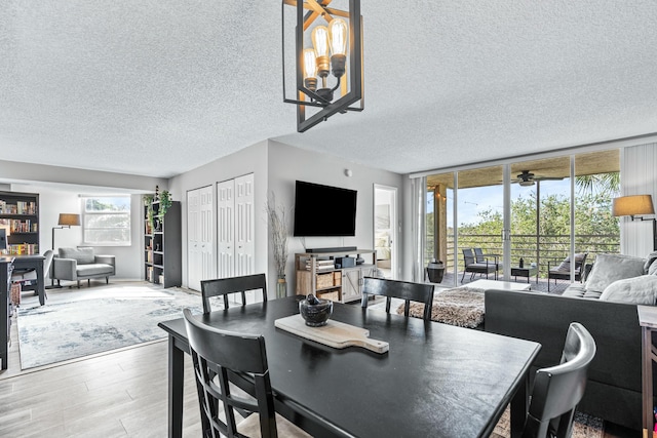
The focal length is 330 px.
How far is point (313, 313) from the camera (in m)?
1.470
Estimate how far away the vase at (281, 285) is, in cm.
454.3
